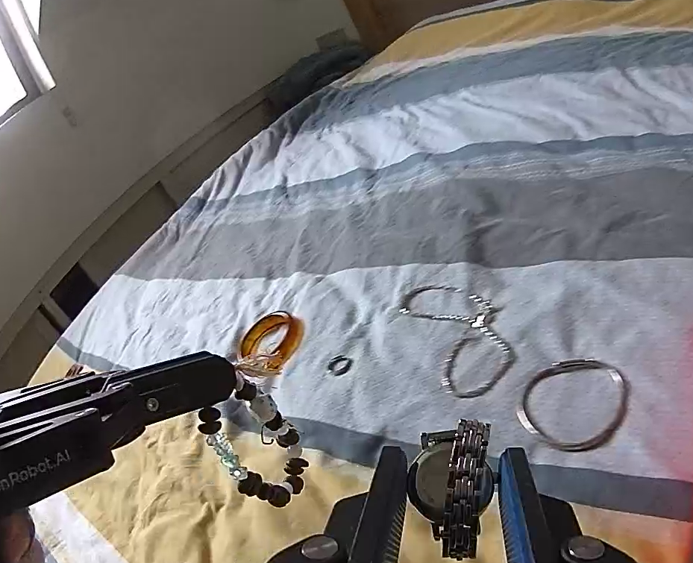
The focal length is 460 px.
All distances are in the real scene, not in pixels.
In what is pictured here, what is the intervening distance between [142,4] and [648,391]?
1998 mm

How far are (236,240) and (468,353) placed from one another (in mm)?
534

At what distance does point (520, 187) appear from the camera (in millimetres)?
477

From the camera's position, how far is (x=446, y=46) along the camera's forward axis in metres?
1.270

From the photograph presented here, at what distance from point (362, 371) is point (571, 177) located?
1.005ft

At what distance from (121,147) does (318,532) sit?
166.2 centimetres

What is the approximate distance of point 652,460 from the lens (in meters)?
0.200

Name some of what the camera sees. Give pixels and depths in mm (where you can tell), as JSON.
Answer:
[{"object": "thin silver bangle", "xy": [575, 403]}, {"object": "metal wristwatch", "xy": [456, 486], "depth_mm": 107}, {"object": "beaded bracelet", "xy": [263, 447]}]

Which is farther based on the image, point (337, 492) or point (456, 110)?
point (456, 110)

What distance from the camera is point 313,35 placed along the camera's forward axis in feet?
6.566

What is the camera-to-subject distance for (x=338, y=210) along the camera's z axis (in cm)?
65.7

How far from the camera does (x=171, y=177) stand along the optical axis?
1.726m

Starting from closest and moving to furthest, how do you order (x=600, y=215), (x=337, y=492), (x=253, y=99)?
(x=337, y=492) < (x=600, y=215) < (x=253, y=99)

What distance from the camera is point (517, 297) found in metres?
0.352

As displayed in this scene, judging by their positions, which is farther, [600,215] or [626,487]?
[600,215]

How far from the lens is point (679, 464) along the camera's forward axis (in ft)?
0.618

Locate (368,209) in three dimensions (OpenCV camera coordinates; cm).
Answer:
(2.7, -9.6, 61.0)

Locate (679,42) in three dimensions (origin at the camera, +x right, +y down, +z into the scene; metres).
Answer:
(0.678, -0.571, 0.720)
